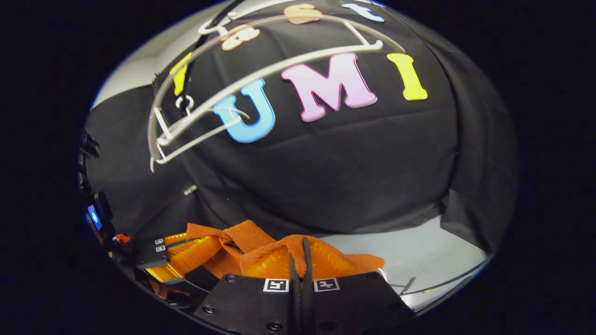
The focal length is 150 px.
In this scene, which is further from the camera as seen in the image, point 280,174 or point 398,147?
point 280,174

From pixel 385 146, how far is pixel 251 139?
628 millimetres

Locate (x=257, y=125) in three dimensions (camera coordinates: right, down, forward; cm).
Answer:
(-19.2, -24.2, 64.5)

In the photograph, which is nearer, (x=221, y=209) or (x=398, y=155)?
(x=398, y=155)

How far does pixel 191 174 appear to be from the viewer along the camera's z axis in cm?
87.2

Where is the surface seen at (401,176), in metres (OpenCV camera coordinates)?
(0.528, 0.032, 0.638)

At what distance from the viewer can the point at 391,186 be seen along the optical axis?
2.220 feet

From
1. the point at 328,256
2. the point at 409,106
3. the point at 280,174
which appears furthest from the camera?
the point at 280,174

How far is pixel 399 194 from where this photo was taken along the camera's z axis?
2.286ft

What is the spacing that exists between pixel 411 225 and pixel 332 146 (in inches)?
36.73

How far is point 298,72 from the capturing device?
1.631 ft

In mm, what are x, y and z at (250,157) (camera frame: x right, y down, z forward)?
(-252, -78, 745)

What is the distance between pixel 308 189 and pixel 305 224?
13.29 inches

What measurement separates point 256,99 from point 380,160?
0.652m

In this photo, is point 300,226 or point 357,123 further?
point 300,226

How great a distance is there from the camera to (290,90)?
546 millimetres

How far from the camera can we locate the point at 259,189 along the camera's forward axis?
828mm

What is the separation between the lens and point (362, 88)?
1.582 ft

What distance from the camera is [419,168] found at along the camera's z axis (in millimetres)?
596

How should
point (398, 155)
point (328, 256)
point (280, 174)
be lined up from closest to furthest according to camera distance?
point (328, 256), point (398, 155), point (280, 174)

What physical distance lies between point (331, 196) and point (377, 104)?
55.9cm

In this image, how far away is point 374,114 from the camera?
52.4 cm

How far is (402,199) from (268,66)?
3.461 feet
